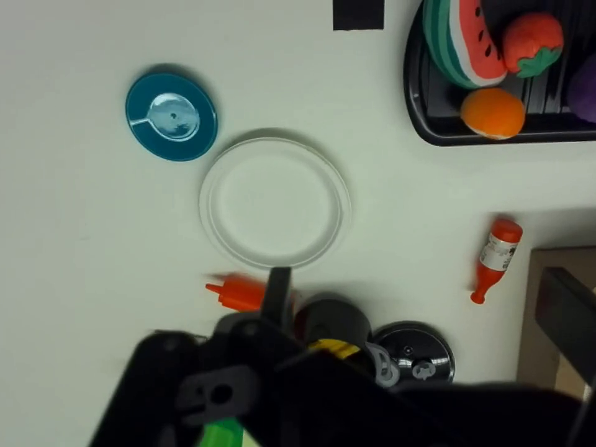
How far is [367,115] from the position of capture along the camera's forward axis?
490mm

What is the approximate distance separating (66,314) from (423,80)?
0.56m

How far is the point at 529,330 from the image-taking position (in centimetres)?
56.9

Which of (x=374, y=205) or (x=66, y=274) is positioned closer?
(x=374, y=205)

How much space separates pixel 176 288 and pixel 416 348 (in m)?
0.33

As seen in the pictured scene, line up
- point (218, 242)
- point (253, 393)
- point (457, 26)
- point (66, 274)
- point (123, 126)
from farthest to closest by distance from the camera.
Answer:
1. point (66, 274)
2. point (218, 242)
3. point (123, 126)
4. point (457, 26)
5. point (253, 393)

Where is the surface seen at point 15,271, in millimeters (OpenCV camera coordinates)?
(-375, 64, 632)

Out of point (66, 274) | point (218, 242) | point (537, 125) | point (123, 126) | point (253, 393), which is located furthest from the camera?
point (66, 274)

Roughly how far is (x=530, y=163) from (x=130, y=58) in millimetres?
446

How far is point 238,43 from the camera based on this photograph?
469mm

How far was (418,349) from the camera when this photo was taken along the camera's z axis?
609mm

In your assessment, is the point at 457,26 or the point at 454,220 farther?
the point at 454,220

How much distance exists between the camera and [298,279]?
0.59 meters

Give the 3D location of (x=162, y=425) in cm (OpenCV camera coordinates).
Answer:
(-2.5, 3.7, 8.6)

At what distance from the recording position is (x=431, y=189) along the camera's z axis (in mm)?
521

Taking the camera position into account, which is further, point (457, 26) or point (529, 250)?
point (529, 250)

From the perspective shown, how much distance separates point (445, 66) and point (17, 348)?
702 millimetres

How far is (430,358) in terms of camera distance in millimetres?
614

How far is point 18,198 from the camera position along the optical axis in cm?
57.8

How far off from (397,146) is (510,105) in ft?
0.41

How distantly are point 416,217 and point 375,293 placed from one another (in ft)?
0.39

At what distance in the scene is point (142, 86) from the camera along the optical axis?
19.11 inches

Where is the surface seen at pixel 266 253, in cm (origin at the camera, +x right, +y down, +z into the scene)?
(-4.0, 3.8, 57.7)
